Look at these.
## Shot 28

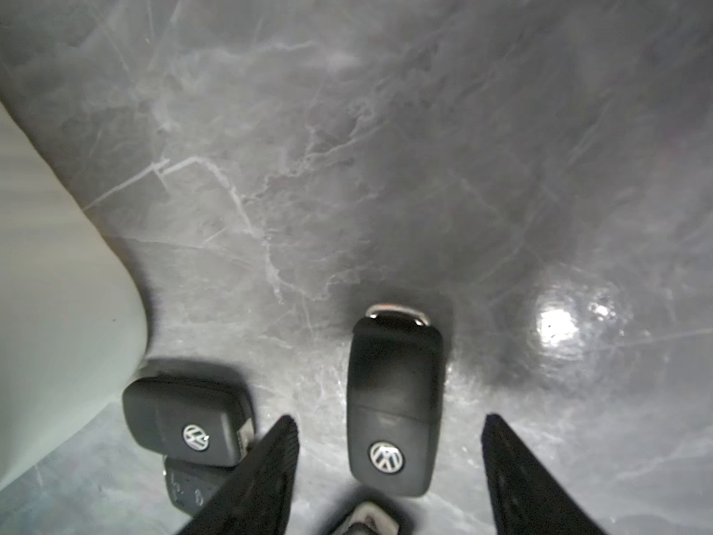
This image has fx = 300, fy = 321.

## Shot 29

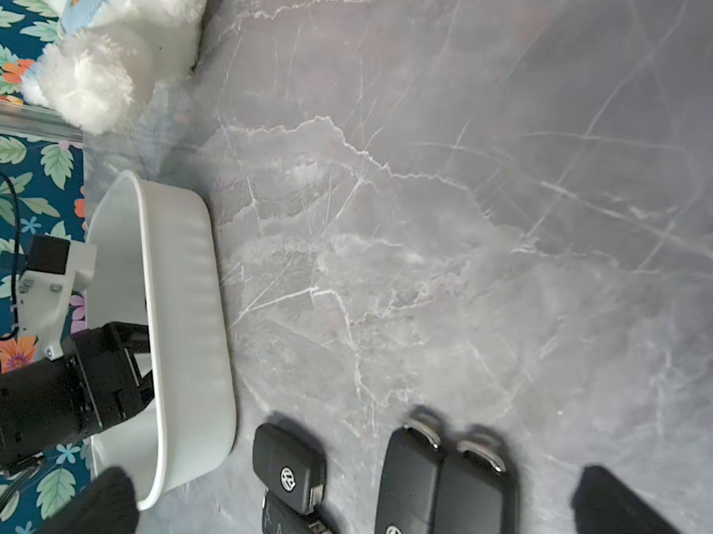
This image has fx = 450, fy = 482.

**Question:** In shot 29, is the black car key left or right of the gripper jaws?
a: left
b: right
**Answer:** b

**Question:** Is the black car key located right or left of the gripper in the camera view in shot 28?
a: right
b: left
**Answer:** b

